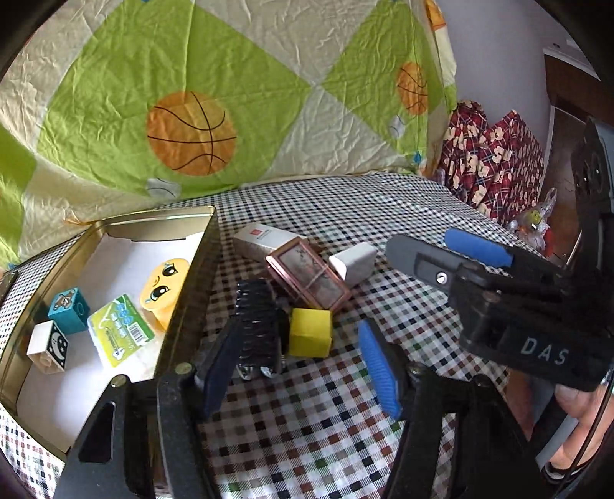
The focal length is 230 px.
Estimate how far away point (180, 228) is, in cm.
27.1
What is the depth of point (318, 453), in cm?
10.7
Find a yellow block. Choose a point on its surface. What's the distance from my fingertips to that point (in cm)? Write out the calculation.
Where the fingertips would meet: pixel (299, 323), depth ≈ 13.1 cm
Yellow block: pixel (310, 326), depth ≈ 15.7 cm
Ahead = object depth − fingertip depth = 15.7 − 13.1 = 2.6 cm
Right of the fingertips ≈ 0.7 cm
Down from the fingertips ≈ 0.9 cm
Straight-line distance = √(ahead² + right² + down²) = √(2.6² + 0.7² + 0.9²) = 2.8 cm
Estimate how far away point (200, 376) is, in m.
0.07
